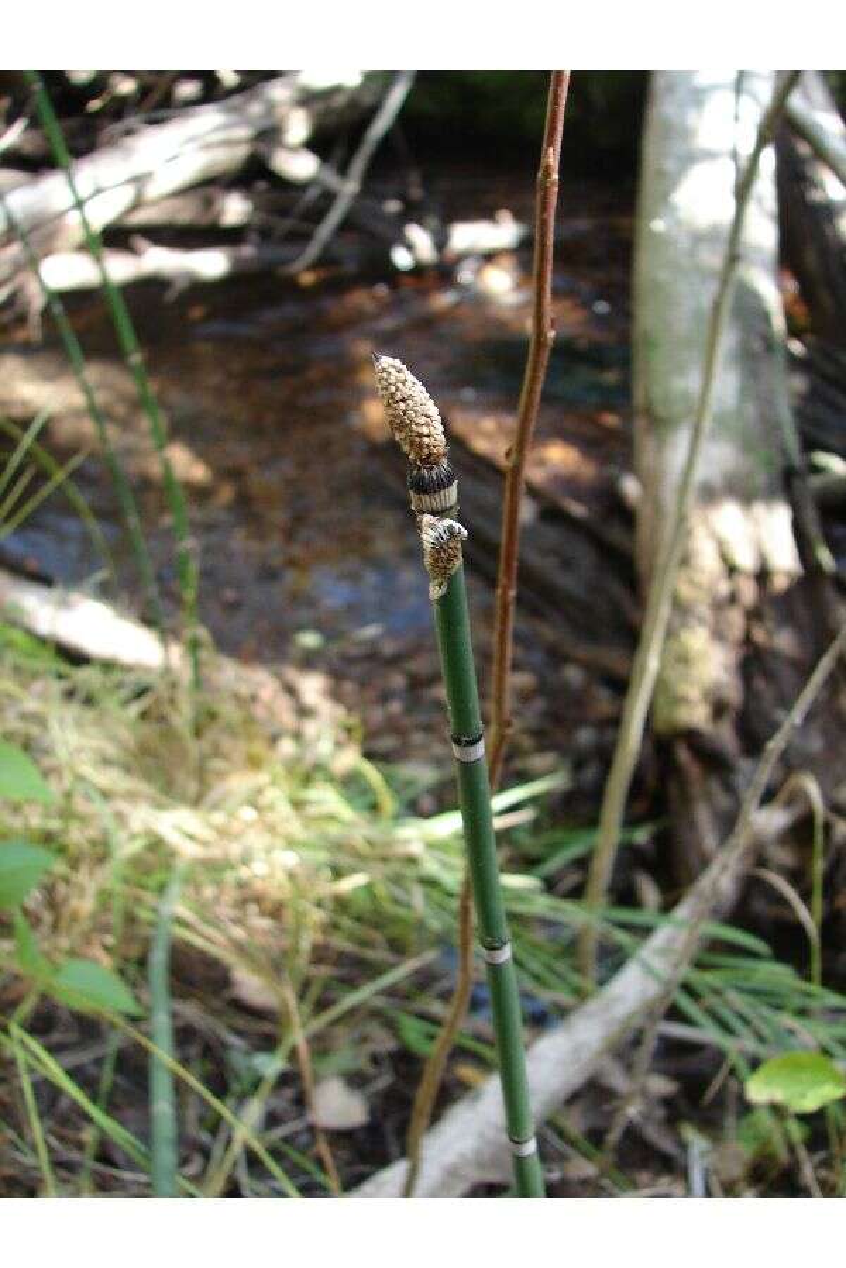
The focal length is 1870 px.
Q1. What's the camera's distance to the green leaf near (93, 988) (centimetres)?
A1. 79.9 cm

Q2. does the green segmented stem near (485, 875) sit closer to the lens than the thin green grass blade near (134, 371) does
Reply YES or NO.
A2. YES

Q3. Estimate how far from the lens the reddish brown twig near (505, 595) is. Use centimetres.
A3. 65.4 cm

Q4. Hey, which is nearer the camera, pixel (264, 682) or pixel (546, 1085)?
A4. Pixel (546, 1085)

Q5. Please tell me the depth of pixel (677, 241) as seen from the camera. Use centimetres.
A5. 137.7 cm

Q6. Estimate how far from the lens pixel (123, 888) is. Use centimetres.
A6. 101.4 cm

